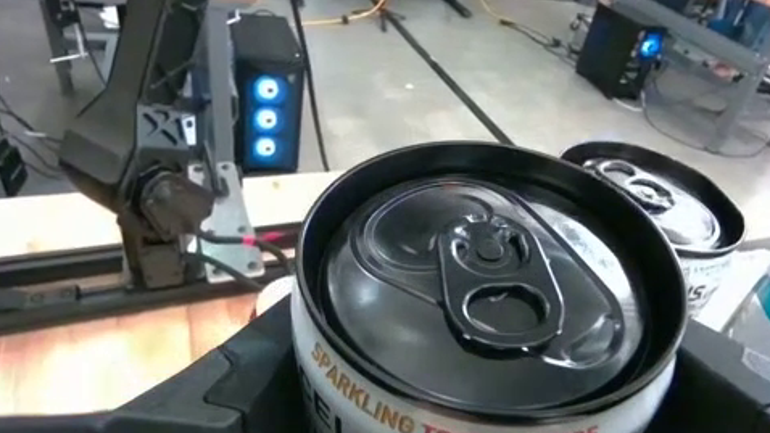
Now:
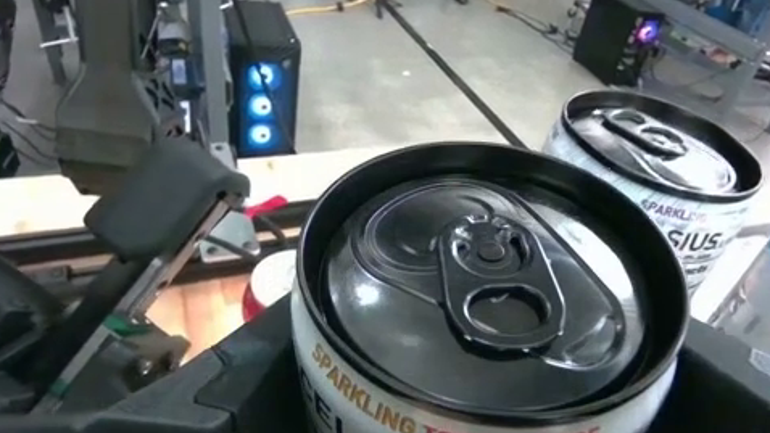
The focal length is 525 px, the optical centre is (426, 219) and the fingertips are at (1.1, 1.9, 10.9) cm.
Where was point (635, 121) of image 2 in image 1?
[625, 172]
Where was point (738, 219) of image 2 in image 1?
[721, 272]
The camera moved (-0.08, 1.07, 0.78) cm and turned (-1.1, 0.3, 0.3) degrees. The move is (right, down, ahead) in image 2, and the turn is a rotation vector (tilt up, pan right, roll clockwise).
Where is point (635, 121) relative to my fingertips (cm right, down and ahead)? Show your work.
In image 1: (625, 172)
Lens distortion: small
With the camera's turn undone = (625, 172) rotated by (1.1, -0.3, -0.3) degrees = (622, 161)
Disparity in y = 161 - 121 = 40 px
Pixels from centre = 161 - 219 = -58 px
Depth = (focal length · move down - pixels from centre · move ahead) / disparity = (525 · 1.07 - (-58) · 0.78) / 40 = (561.75 - (-45.24)) / 40 = 606.99 / 40 = 15.2 cm
Right of the camera = (x - centre x) · depth / focal length = (635 - 426) · 15.2 / 525 = 6.1 cm
Down from the camera = (y - centre y) · depth / focal length = (121 - 219) · 15.2 / 525 = -2.8 cm
Offset = (right, down, depth) - fingertips = (6.1, -2.8, 15.2) - (1.1, 1.9, 10.9) = (5.0, -4.7, 4.3) cm
Between the fingers? no
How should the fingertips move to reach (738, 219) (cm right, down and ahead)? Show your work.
In image 1: (721, 272)
Lens distortion: small
With the camera's turn undone = (721, 272) rotated by (1.1, -0.3, -0.3) degrees = (717, 260)
Disparity in y = 260 - 219 = 41 px
Pixels from centre = 260 - 219 = 41 px
Depth = (focal length · move down - pixels from centre · move ahead) / disparity = (525 · 1.07 - 41 · 0.78) / 41 = (561.75 - 31.98) / 41 = 529.77 / 41 = 12.9 cm
Right of the camera = (x - centre x) · depth / focal length = (738 - 426) · 12.9 / 525 = 7.7 cm
Down from the camera = (y - centre y) · depth / focal length = (219 - 219) · 12.9 / 525 = 0.0 cm
Offset = (right, down, depth) - fingertips = (7.7, 0.0, 12.9) - (1.1, 1.9, 10.9) = (6.6, -1.9, 2.0) cm
Between the fingers? no
